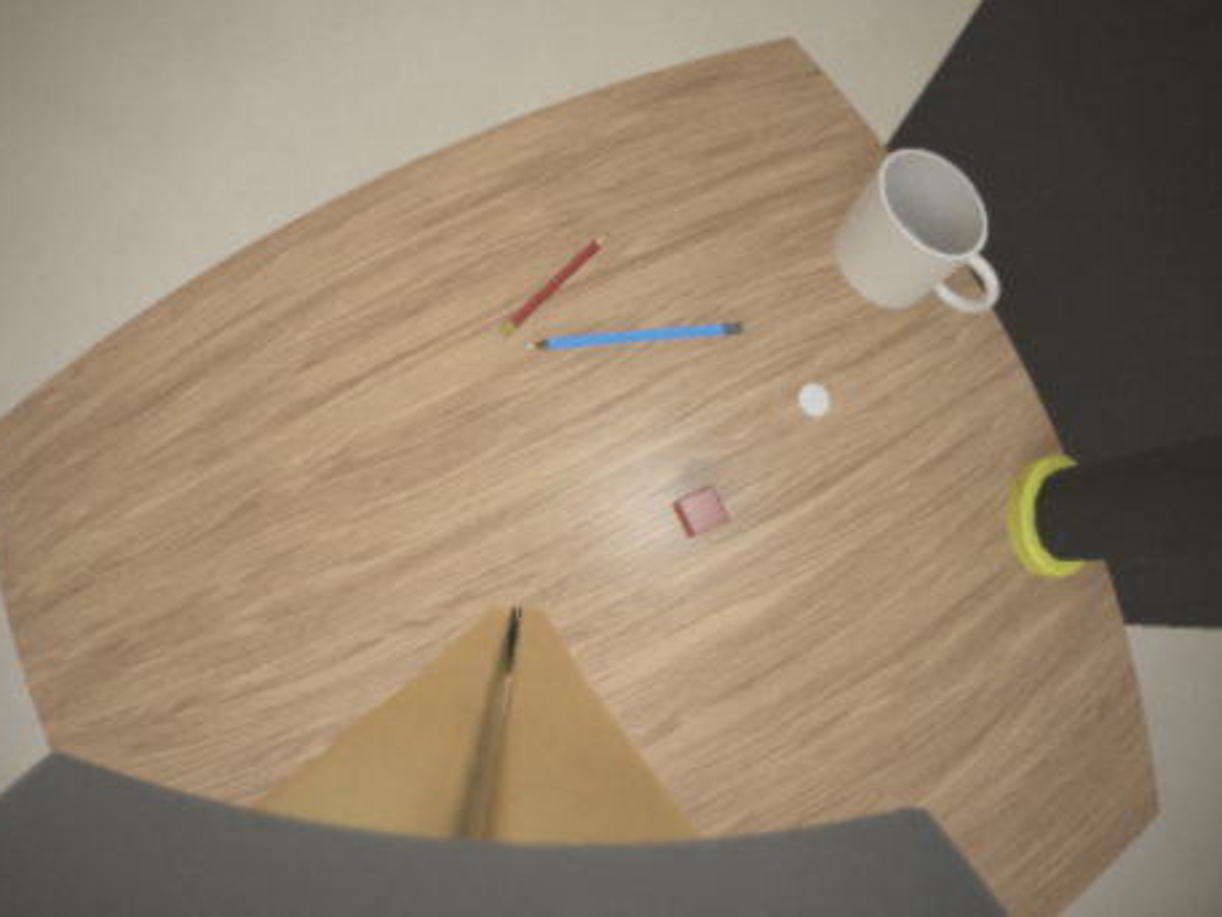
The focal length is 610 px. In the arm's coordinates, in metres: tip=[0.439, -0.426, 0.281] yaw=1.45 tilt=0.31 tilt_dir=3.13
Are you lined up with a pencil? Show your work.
Pencil: at (640, 335)
Where the gripper would land: (551, 586)
Gap right in the image ≈ 0.054 m
Gap up in the image ≈ 0.160 m
Image right, in the arm's axes = (cos(yaw), sin(yaw)) = (cos(1.45), sin(1.45)) = (0.121, 0.993)
Image up, in the arm's axes = (-sin(yaw), cos(yaw)) = (-0.993, 0.121)
Move = gap right · image right + gap up · image up = 0.054 · (0.121, 0.993) + 0.160 · (-0.993, 0.121) = (-0.152, 0.073) m
Target = tip + move = (0.439, -0.426) + (-0.152, 0.073) = (0.287, -0.353) m
Distance to move = √((-0.152)² + 0.073²) = 0.169 m
Lined up (within 0.02 m)? 0.169 ≥ 0.02, so no
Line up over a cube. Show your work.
Cube: at (701, 511)
Where the gripper would land: (551, 586)
Gap right in the image ≈ 0.088 m
Gap up in the image ≈ 0.045 m
Image right, in the arm's axes = (cos(yaw), sin(yaw)) = (cos(1.45), sin(1.45)) = (0.121, 0.993)
Image up, in the arm's axes = (-sin(yaw), cos(yaw)) = (-0.993, 0.121)
Move = gap right · image right + gap up · image up = 0.088 · (0.121, 0.993) + 0.045 · (-0.993, 0.121) = (-0.034, 0.093) m
Target = tip + move = (0.439, -0.426) + (-0.034, 0.093) = (0.405, -0.333) m
Distance to move = √((-0.034)² + 0.093²) = 0.099 m
Lined up to begin with (within 0.02 m)? 0.099 ≥ 0.02, so no
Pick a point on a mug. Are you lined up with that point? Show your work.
Mug: at (931, 217)
Where the gripper would land: (551, 586)
Gap right in the image ≈ 0.276 m
Gap up in the image ≈ 0.257 m
Image right, in the arm's axes = (cos(yaw), sin(yaw)) = (cos(1.45), sin(1.45)) = (0.121, 0.993)
Image up, in the arm's axes = (-sin(yaw), cos(yaw)) = (-0.993, 0.121)
Move = gap right · image right + gap up · image up = 0.276 · (0.121, 0.993) + 0.257 · (-0.993, 0.121) = (-0.222, 0.305) m
Target = tip + move = (0.439, -0.426) + (-0.222, 0.305) = (0.217, -0.121) m
Distance to move = √((-0.222)² + 0.305²) = 0.377 m
Lined up (within 0.02 m)? 0.377 ≥ 0.02, so no
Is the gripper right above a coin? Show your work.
Coin: at (814, 399)
Where the gripper would land: (551, 586)
Gap right in the image ≈ 0.172 m
Gap up in the image ≈ 0.121 m
Image right, in the arm's axes = (cos(yaw), sin(yaw)) = (cos(1.45), sin(1.45)) = (0.121, 0.993)
Image up, in the arm's axes = (-sin(yaw), cos(yaw)) = (-0.993, 0.121)
Move = gap right · image right + gap up · image up = 0.172 · (0.121, 0.993) + 0.121 · (-0.993, 0.121) = (-0.099, 0.185) m
Target = tip + move = (0.439, -0.426) + (-0.099, 0.185) = (0.340, -0.241) m
Distance to move = √((-0.099)² + 0.185²) = 0.210 m
Lined up (within 0.02 m)? 0.210 ≥ 0.02, so no
